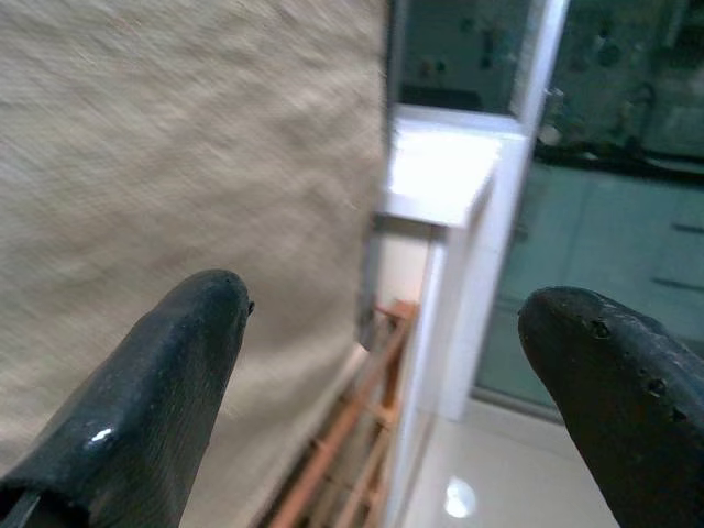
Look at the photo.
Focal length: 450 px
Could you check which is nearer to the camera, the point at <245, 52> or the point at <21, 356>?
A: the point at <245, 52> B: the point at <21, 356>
B

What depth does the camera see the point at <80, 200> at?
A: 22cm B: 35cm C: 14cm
C

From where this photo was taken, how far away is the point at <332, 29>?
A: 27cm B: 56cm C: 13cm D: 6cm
A

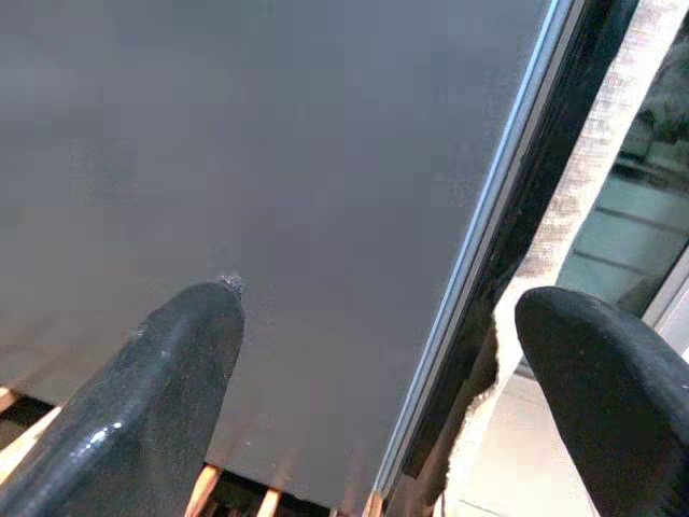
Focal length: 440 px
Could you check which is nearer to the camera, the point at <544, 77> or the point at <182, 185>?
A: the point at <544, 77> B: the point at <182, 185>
A

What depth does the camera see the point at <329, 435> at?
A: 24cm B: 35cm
A

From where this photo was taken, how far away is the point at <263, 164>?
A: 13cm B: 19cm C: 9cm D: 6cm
B

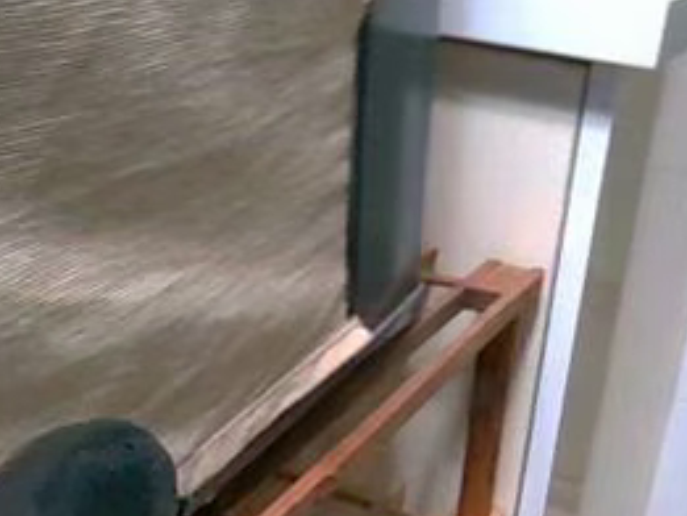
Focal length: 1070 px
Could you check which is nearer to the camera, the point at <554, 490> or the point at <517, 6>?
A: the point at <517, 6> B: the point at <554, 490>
A

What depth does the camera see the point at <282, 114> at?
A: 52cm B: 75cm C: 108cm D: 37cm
D

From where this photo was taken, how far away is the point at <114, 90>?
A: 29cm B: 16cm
A

